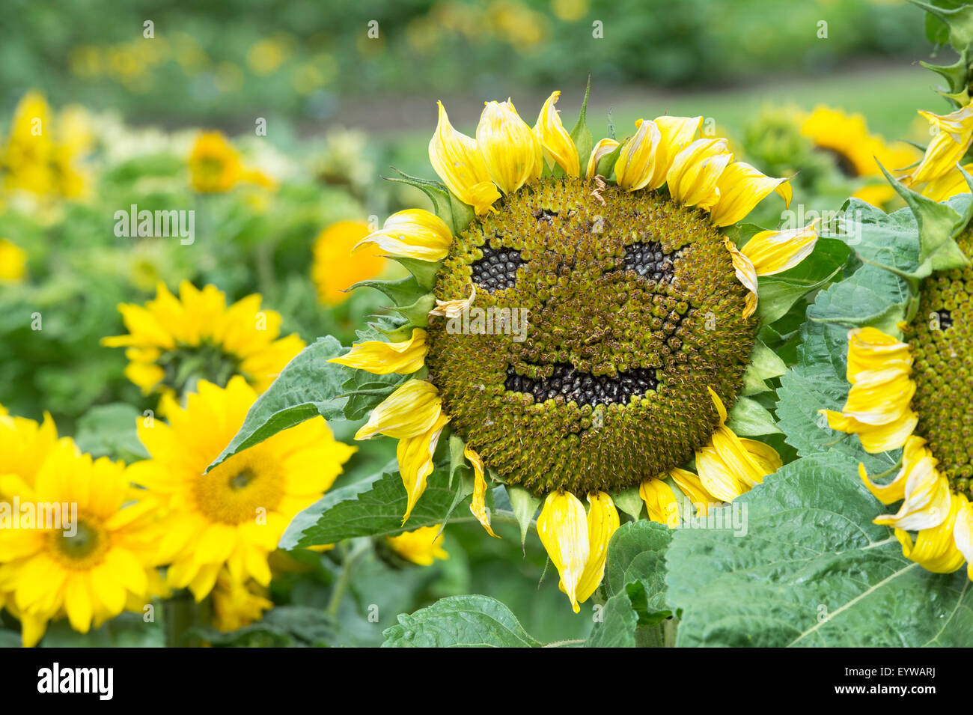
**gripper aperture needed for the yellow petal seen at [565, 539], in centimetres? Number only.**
2.3

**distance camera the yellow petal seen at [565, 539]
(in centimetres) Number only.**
70.2

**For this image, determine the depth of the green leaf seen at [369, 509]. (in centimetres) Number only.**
77.0

